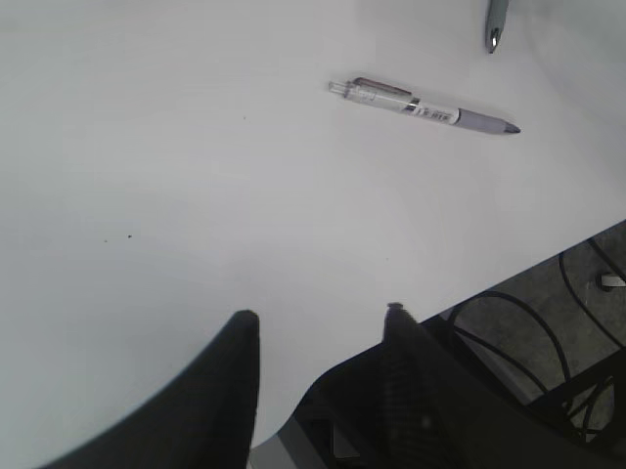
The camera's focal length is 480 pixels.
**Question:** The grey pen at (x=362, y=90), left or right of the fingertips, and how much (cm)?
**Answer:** right: 2.8 centimeters

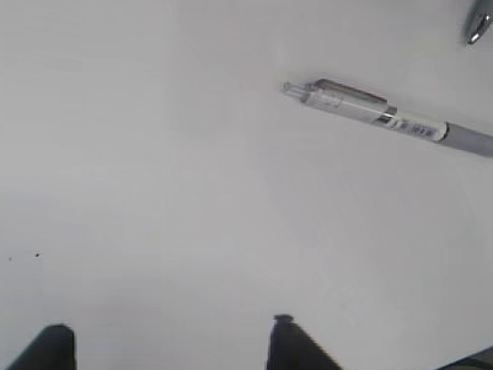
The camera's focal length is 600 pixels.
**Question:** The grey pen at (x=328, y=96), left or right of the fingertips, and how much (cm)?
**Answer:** right: 8.4 centimeters

